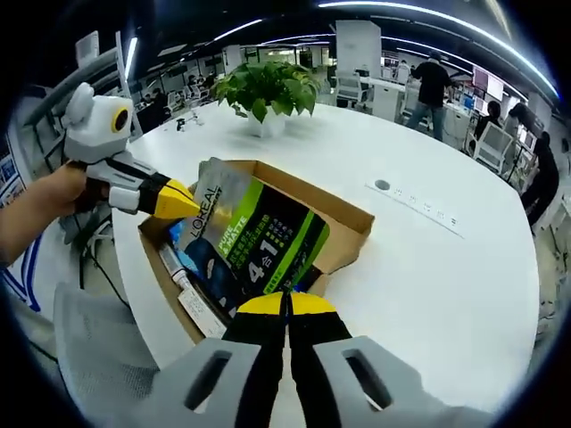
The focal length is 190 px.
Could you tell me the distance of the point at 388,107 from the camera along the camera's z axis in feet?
7.406

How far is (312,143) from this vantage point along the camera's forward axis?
0.602m

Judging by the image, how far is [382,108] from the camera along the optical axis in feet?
7.692

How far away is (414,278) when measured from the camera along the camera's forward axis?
9.80 inches

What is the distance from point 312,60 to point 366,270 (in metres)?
6.324

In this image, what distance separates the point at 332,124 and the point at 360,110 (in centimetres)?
266.6

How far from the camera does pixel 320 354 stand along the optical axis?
0.050 meters

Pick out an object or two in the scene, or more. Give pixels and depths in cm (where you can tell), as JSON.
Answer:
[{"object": "open box", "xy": [343, 218], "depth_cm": 32.9}, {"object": "white table", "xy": [446, 267]}, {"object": "plant", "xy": [268, 89], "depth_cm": 50.1}]

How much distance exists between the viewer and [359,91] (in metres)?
2.498

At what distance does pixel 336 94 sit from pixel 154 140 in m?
3.070

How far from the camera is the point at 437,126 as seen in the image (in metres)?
1.731

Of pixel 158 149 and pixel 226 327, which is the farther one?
pixel 158 149

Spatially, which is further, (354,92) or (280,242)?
(354,92)

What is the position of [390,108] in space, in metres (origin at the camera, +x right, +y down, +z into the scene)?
(1.595, -1.572, 2.246)

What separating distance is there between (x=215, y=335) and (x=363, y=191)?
1.323 ft

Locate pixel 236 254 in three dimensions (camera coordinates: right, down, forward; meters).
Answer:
(-0.042, 0.037, 0.152)

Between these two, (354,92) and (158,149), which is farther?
(354,92)

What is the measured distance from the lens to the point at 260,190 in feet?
0.498
